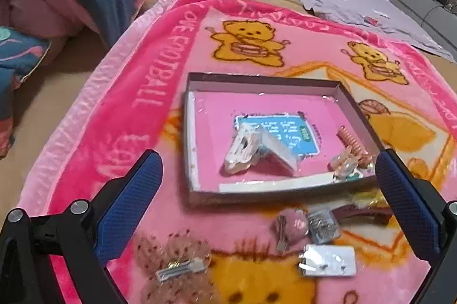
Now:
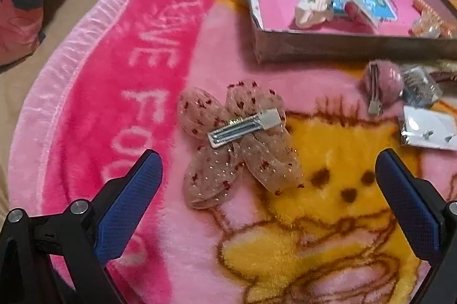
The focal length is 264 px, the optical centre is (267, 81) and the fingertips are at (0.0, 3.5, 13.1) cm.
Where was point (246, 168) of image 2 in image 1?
[182, 293]
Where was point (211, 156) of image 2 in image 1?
[158, 285]
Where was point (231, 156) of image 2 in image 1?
[172, 285]
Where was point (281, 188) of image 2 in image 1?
out of view
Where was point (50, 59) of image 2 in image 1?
[27, 183]
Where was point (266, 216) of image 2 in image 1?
out of view
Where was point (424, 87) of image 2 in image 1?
[327, 228]
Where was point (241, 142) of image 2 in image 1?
[178, 278]
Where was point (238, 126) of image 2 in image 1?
[176, 268]
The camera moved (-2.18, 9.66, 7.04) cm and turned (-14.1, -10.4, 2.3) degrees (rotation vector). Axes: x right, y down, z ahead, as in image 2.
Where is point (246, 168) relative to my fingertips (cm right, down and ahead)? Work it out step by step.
Same point in image 1: (182, 293)
Lens distortion: too large to triangulate
Depth ≈ 16.9 cm
Right of the camera ≈ -1.4 cm
Down from the camera ≈ 5.9 cm
From the fingertips = (right, down, depth) - fingertips = (-1.4, 5.9, 16.9) - (0.0, 3.5, 13.1) = (-1.4, 2.4, 3.8) cm
Between the fingers? no
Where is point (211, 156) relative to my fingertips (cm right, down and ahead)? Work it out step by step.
Same point in image 1: (158, 285)
Lens distortion: too large to triangulate
Depth ≈ 16.1 cm
Right of the camera ≈ -3.6 cm
Down from the camera ≈ 4.8 cm
From the fingertips = (right, down, depth) - fingertips = (-3.6, 4.8, 16.1) - (0.0, 3.5, 13.1) = (-3.6, 1.3, 3.0) cm
Between the fingers? no
